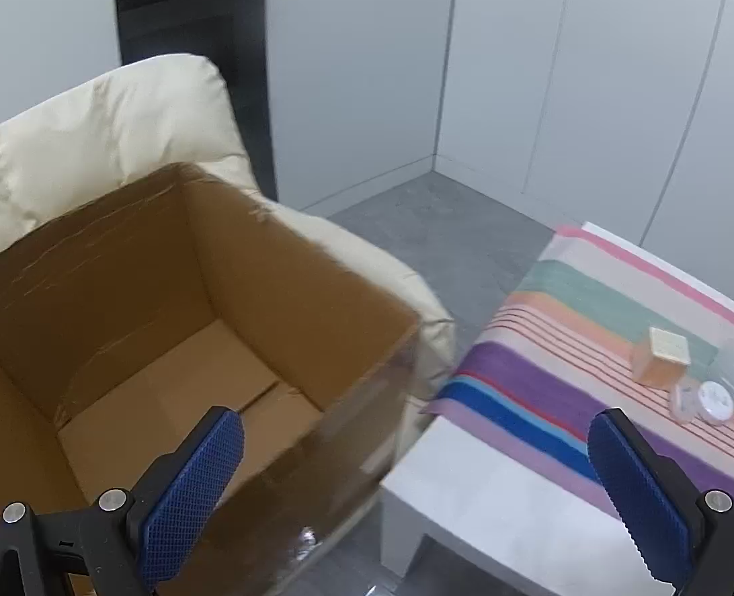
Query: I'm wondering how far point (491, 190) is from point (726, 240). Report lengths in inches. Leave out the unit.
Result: 35.7
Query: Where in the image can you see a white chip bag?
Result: white chip bag not found
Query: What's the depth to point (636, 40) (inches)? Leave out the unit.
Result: 32.2
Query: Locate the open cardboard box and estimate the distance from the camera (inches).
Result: (162, 337), 17.7 inches
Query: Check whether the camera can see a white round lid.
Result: yes
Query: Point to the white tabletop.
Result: (511, 512)
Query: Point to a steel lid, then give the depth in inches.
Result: no steel lid visible
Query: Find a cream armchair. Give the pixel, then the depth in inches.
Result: (74, 162), 16.5 inches
